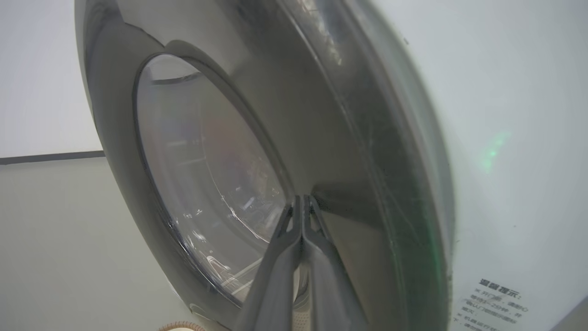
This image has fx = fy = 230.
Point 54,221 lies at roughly 33 inches from the camera.
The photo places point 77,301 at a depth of 22 inches.
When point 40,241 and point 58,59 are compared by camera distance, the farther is point 58,59.
